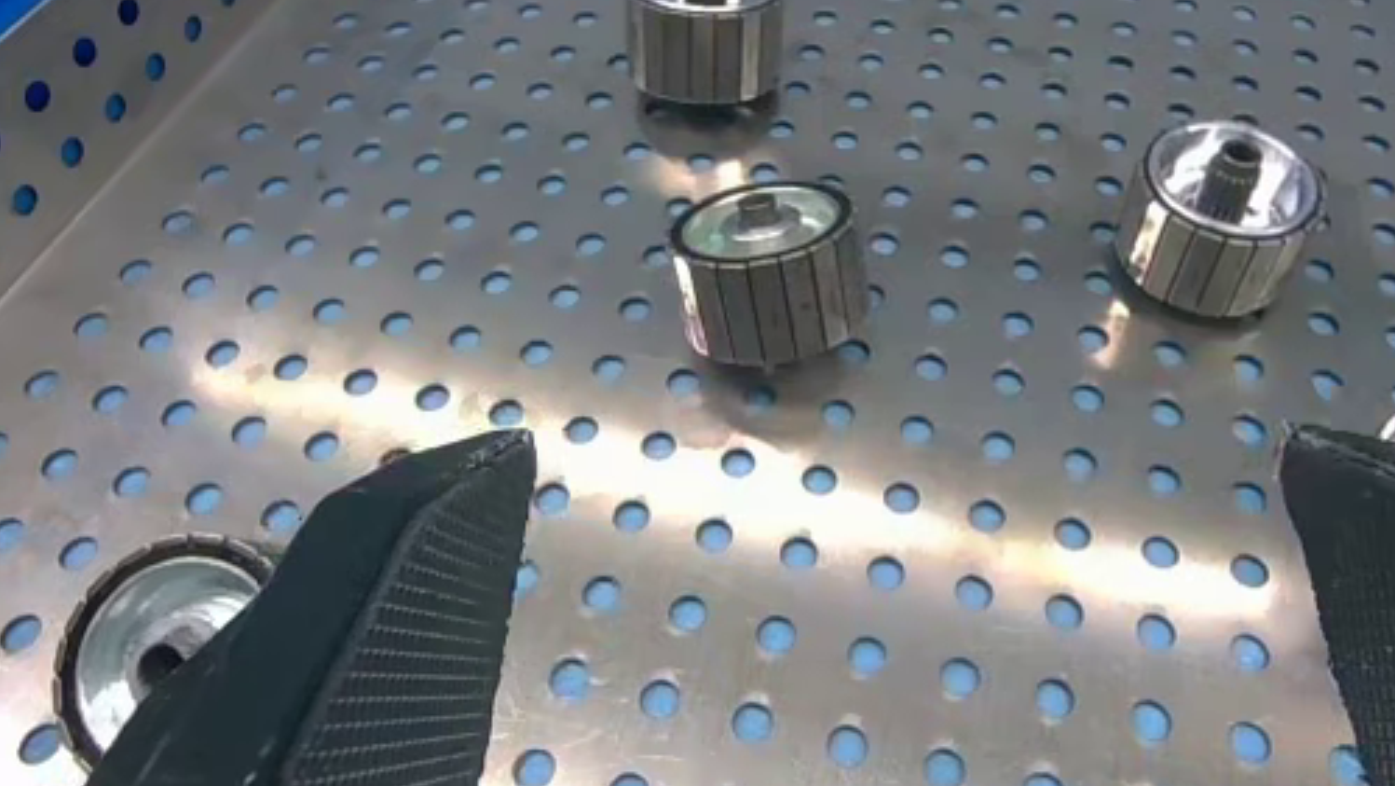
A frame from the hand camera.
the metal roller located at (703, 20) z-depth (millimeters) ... 266
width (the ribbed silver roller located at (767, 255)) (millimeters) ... 37
